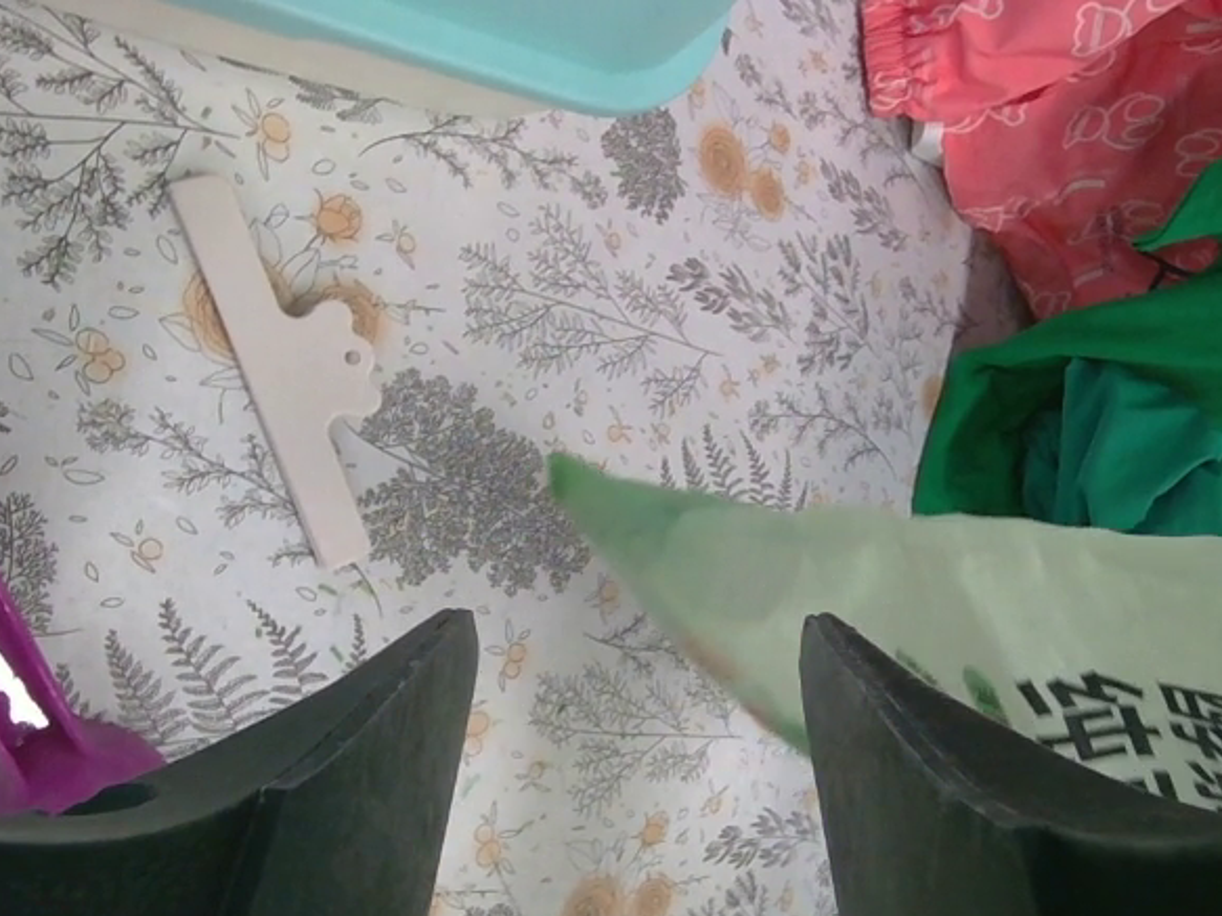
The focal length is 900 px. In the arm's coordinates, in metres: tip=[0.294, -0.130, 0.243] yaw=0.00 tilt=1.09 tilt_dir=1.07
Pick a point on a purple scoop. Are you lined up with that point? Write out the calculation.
Purple scoop: at (63, 755)
Spot straight below the gripper: (196, 571)
Error right in the image ≈ -0.045 m
Error up in the image ≈ -0.054 m
Image right, in the arm's axes = (cos(yaw), sin(yaw)) = (cos(0.00), sin(0.00)) = (1.000, 0.000)
Image up, in the arm's axes = (-sin(yaw), cos(yaw)) = (0.000, 1.000)
Move = error right × image right + error up × image up = -0.045 × (1.000, 0.000) + (-0.054) × (0.000, 1.000) = (-0.045, -0.054) m
Target = tip + move = (0.294, -0.130) + (-0.045, -0.054) = (0.249, -0.184) m
Length of the move = √((-0.045)² + (-0.054)²) = 0.070 m
Lined up (within 0.02 m)? 0.070 ≥ 0.02, so no
